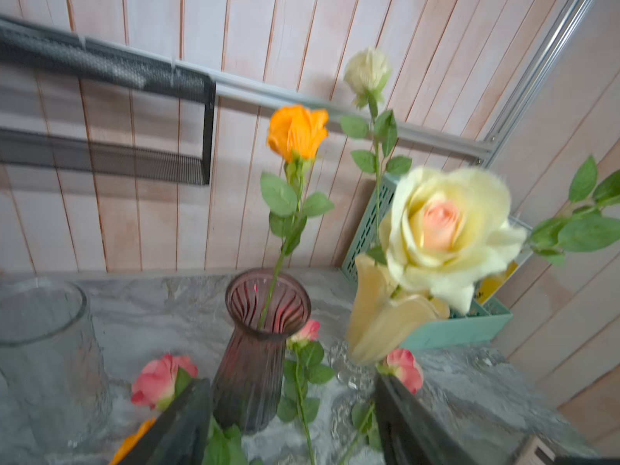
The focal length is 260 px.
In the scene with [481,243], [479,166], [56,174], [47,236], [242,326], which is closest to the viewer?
[481,243]

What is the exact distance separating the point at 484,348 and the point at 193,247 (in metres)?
0.727

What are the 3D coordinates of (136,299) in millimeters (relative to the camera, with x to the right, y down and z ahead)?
(-337, 122, 482)

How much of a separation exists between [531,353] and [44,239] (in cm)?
104.7

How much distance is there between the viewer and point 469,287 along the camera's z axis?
0.174 m

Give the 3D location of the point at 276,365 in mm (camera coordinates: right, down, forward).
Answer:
(-41, 152, 312)

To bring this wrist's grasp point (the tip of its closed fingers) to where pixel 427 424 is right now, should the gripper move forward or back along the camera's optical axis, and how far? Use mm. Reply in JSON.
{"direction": "back", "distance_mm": 24}

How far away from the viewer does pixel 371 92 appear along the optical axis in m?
0.413

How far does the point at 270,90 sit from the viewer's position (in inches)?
17.61

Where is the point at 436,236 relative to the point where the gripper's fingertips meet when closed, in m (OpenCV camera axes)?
(0.085, -0.049, 0.075)

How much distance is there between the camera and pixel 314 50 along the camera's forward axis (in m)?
0.475

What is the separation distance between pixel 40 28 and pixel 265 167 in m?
0.352

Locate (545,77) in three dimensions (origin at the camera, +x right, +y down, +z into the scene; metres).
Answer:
(0.542, -0.336, 0.649)

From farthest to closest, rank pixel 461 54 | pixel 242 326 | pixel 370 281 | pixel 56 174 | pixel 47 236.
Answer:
pixel 461 54, pixel 47 236, pixel 56 174, pixel 370 281, pixel 242 326

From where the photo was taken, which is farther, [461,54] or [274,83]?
[461,54]

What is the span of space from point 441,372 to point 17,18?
2.870ft

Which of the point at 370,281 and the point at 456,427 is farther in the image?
the point at 456,427

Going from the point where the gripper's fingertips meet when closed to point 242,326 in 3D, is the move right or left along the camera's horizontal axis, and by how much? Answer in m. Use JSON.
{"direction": "left", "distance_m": 0.061}

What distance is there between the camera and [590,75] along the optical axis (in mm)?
587

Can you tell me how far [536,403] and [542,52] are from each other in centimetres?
71.9

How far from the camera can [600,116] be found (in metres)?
0.574

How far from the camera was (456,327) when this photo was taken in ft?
1.870

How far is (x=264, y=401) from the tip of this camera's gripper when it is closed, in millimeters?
281

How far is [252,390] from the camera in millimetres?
308

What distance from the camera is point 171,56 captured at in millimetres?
400

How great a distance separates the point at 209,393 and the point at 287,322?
0.691 feet

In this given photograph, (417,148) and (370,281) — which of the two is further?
(417,148)
